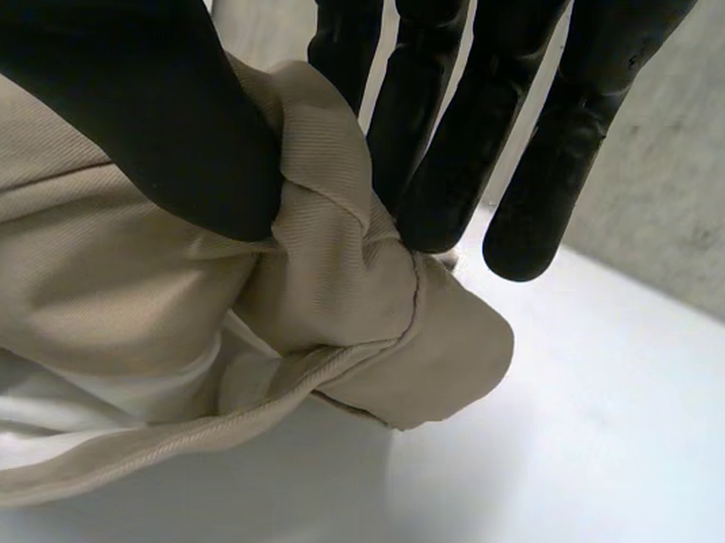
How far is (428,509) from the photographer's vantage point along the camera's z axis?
31.5cm

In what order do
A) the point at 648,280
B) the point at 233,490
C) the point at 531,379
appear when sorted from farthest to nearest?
the point at 648,280, the point at 531,379, the point at 233,490

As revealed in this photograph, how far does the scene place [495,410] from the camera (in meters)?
0.39

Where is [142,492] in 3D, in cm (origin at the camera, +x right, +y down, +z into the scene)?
(-11.8, 11.9, 28.4)

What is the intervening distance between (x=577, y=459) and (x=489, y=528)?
91 millimetres

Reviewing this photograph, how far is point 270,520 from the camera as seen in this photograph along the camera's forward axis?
29.0 centimetres

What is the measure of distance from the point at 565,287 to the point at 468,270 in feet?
0.36

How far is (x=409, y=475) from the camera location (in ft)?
1.08

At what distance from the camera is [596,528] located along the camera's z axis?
0.33m

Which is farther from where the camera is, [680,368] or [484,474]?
[680,368]

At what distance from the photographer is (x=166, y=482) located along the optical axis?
0.29 metres

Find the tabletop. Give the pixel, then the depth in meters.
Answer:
[577,459], 0.365 meters

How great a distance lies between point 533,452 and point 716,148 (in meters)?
0.40

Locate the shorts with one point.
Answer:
[90,282]

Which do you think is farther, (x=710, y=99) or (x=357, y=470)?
(x=710, y=99)

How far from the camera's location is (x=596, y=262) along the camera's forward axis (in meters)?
0.62

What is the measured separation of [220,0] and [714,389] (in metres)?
0.87

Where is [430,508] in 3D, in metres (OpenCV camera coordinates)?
(0.040, 0.140, 0.316)

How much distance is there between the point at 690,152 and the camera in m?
0.56
